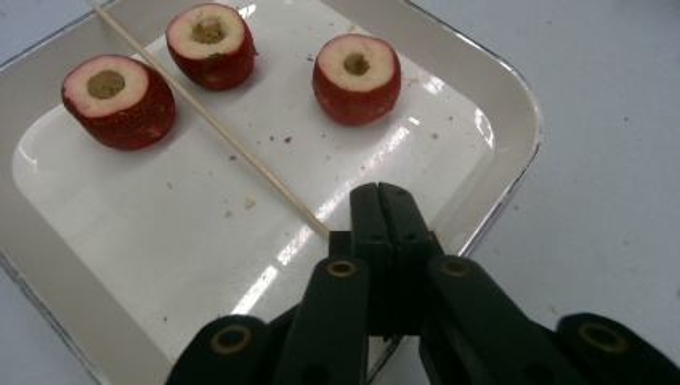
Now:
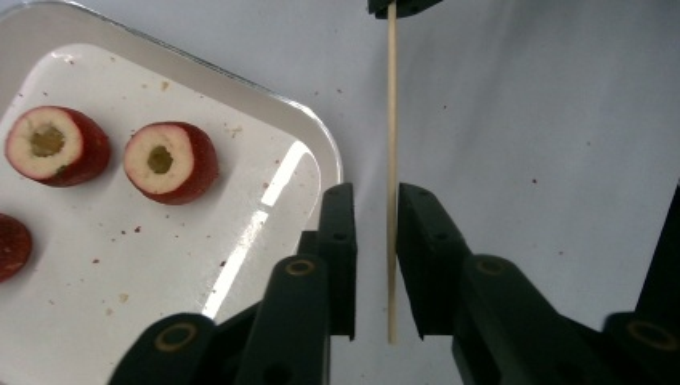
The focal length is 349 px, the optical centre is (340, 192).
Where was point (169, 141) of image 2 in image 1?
[369, 51]
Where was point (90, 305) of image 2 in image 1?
[210, 201]
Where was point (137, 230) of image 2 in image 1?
[287, 140]
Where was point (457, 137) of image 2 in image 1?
[641, 149]
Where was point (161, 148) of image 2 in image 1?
[359, 55]
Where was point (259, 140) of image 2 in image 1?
[434, 95]
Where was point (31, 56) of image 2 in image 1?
out of view
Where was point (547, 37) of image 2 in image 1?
out of view
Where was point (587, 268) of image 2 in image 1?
out of view
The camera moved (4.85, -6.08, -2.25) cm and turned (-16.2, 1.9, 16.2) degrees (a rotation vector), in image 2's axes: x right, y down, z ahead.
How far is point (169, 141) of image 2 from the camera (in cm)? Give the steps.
Match in image 1: (369, 51)
Lens distortion: small
With the camera's turn undone = (369, 51) rotated by (16.2, -1.9, -16.2) degrees = (298, -83)
Disparity in y = -83 - 141 = -224 px
Pixels from centre = -83 - 192 = -275 px
Depth = (focal length · move down - pixels from centre · move ahead) / disparity = (349 · (-6.08) - (-275) · (-2.25)) / (-224) = (-2121.92 - 618.75) / (-224) = -2740.67 / (-224) = 12.2 cm
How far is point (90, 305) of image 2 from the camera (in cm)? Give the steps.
Match in image 1: (210, 201)
Lens distortion: small
With the camera's turn undone = (210, 201) rotated by (16.2, -1.9, -16.2) degrees = (188, 141)
Disparity in y = 141 - 305 = -164 px
Pixels from centre = 141 - 192 = -51 px
Depth = (focal length · move down - pixels from centre · move ahead) / disparity = (349 · (-6.08) - (-51) · (-2.25)) / (-164) = (-2121.92 - 114.75) / (-164) = -2236.67 / (-164) = 13.6 cm
